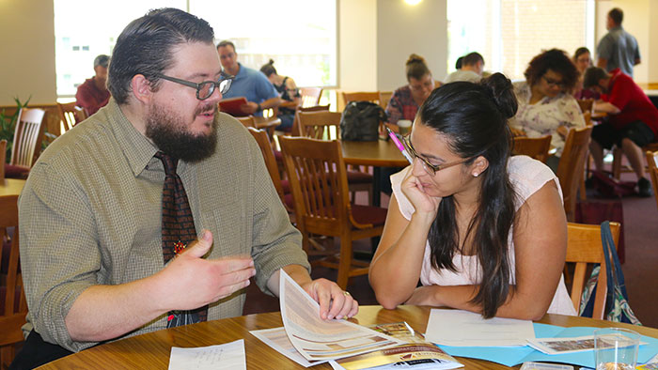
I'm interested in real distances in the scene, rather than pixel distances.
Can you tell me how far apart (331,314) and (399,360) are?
10.4 inches

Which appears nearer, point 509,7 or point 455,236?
point 455,236

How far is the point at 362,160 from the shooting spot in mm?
3840

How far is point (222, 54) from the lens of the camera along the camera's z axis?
6.86 m

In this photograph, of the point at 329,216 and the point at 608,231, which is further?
the point at 329,216

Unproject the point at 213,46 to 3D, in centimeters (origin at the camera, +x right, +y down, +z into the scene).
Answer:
(-28, -34, 173)

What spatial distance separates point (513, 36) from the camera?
38.3 ft

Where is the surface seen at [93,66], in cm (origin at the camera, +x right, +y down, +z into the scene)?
(-261, -132, 779)

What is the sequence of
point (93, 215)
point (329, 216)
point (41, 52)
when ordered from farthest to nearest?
point (41, 52)
point (329, 216)
point (93, 215)

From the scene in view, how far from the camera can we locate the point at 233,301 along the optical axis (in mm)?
1786

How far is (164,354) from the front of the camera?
1.33 meters

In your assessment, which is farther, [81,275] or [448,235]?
[448,235]

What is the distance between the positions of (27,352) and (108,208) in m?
0.37

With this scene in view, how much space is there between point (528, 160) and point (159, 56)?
3.24 feet

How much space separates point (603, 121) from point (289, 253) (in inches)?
248

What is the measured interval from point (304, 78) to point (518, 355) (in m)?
8.83

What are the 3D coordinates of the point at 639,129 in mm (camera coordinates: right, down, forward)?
(3058, -550, 6922)

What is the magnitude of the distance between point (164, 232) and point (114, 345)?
0.34 metres

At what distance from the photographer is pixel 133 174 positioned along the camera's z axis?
64.7 inches

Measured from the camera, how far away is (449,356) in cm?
132

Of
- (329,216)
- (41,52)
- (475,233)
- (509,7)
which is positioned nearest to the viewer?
(475,233)

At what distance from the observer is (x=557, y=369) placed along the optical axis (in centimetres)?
125

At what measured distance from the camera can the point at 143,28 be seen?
1.63 metres
